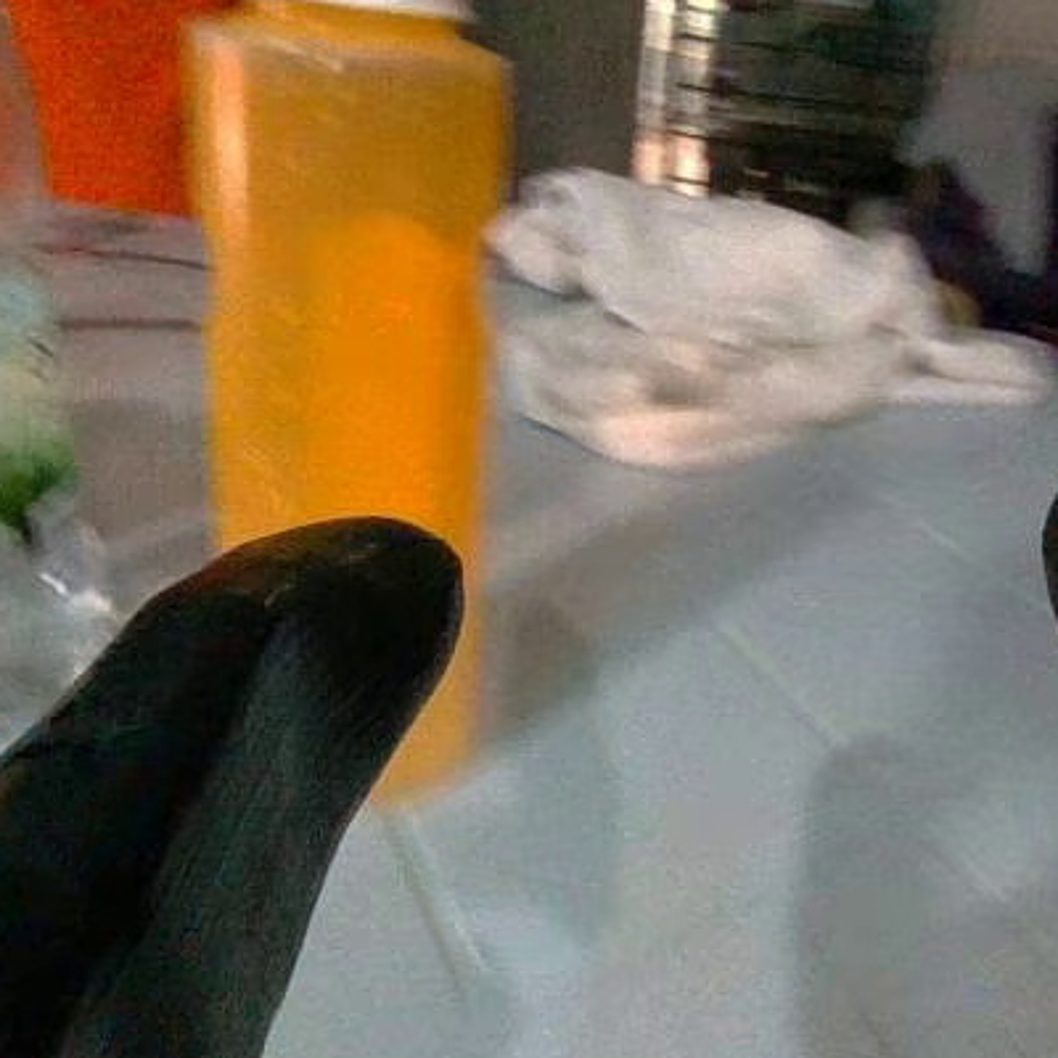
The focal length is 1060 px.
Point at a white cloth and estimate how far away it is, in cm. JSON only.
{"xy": [694, 331], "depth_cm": 46.5}
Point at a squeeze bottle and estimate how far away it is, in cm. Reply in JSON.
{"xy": [345, 109], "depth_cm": 16.0}
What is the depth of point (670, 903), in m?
0.204
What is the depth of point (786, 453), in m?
0.415
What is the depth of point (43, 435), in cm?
20.5
